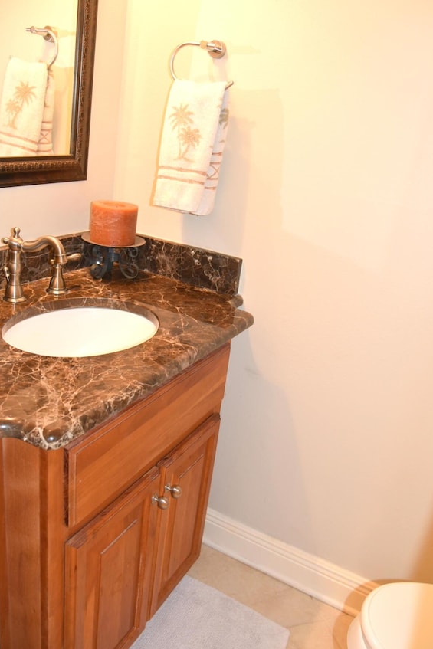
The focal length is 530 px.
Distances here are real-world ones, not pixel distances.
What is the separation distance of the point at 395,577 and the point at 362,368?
676 millimetres

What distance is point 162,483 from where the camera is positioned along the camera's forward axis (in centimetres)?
126

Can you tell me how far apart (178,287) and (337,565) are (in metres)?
1.02

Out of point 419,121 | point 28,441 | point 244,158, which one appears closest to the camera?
point 28,441

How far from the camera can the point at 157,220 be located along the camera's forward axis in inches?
65.5

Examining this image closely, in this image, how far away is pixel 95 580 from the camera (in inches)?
43.6

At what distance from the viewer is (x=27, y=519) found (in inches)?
37.8

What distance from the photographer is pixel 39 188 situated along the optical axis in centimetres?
142

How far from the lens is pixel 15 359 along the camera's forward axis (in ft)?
3.47

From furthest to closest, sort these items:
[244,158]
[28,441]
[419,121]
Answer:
1. [244,158]
2. [419,121]
3. [28,441]

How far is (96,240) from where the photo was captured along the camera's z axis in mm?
1486

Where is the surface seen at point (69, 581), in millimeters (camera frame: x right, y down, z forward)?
(-280, 491, 1022)

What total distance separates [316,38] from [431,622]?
1389mm

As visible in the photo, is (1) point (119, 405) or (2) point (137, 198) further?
(2) point (137, 198)

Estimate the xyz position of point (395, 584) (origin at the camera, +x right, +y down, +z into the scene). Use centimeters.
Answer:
(43, 62, 127)

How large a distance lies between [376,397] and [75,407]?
905 millimetres

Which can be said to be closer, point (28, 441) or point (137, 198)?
point (28, 441)

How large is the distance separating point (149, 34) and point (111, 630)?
5.13 feet

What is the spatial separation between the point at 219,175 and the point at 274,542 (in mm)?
1200

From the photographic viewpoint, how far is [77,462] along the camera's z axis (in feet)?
3.10

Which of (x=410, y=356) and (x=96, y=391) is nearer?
(x=96, y=391)

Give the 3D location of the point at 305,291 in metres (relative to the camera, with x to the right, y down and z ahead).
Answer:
(0.25, -0.09, 1.51)

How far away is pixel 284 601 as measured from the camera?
1.71 m
